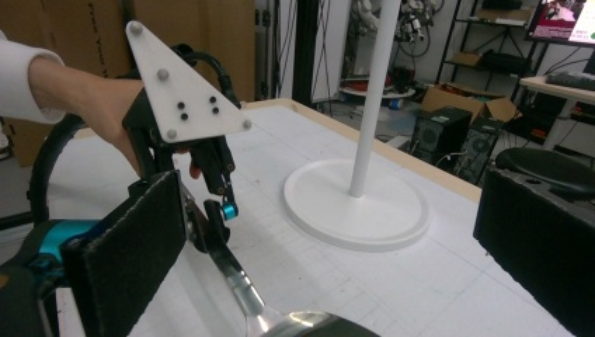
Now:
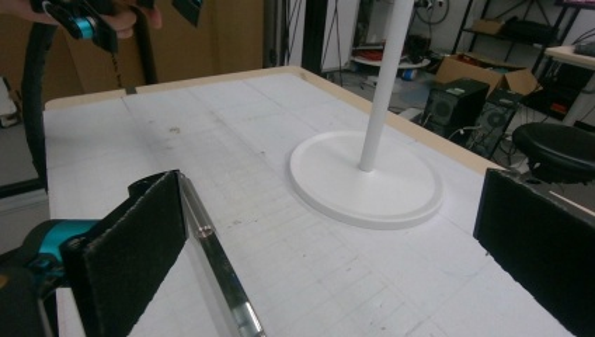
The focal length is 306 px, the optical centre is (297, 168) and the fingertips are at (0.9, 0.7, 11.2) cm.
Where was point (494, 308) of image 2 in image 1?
[481, 322]
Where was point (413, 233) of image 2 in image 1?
[402, 254]
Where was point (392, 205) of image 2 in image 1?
[381, 228]
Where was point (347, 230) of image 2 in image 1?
[339, 253]
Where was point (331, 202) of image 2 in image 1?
[324, 227]
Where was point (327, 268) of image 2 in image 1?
[322, 290]
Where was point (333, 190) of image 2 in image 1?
[325, 215]
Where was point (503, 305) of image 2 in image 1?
[489, 320]
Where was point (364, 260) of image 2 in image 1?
[356, 281]
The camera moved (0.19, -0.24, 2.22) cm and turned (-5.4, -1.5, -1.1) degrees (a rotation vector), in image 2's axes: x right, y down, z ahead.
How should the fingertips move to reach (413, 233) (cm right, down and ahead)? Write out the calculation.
Match in image 1: (402, 254)
Lens distortion: small
Corrected for the turn = (402, 254) rotated by (5.4, 1.5, 1.1) degrees = (407, 226)
Disparity in y = 226 - 233 = -7 px, too small to triangulate
Depth by eye: about 33.2 cm
Right of the camera = (x - centre x) * depth / focal length = (413 - 297) * 33.2 / 306 = 12.6 cm
Down from the camera = (y - centre y) * depth / focal length = (233 - 168) * 33.2 / 306 = 7.1 cm
From the fingertips = (right, down, depth) - fingertips = (12.6, 7.1, 33.2) - (0.9, 0.7, 11.2) = (11.7, 6.4, 22.0) cm
Would closing now pinch that exact spot? no
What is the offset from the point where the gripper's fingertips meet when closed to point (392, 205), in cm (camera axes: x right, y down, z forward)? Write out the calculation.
Match in image 1: (381, 228)
Lens distortion: small
Corrected for the turn = (381, 228) rotated by (5.4, 1.5, 1.1) degrees = (388, 201)
Disparity in x = 388 - 392 = -4 px, too small to triangulate
Depth by eye: about 35.1 cm
Right of the camera = (x - centre x) * depth / focal length = (392 - 297) * 35.1 / 306 = 10.9 cm
Down from the camera = (y - centre y) * depth / focal length = (205 - 168) * 35.1 / 306 = 4.2 cm
From the fingertips = (right, down, depth) - fingertips = (10.9, 4.2, 35.1) - (0.9, 0.7, 11.2) = (10.0, 3.5, 23.9) cm
Would closing now pinch that exact spot? no
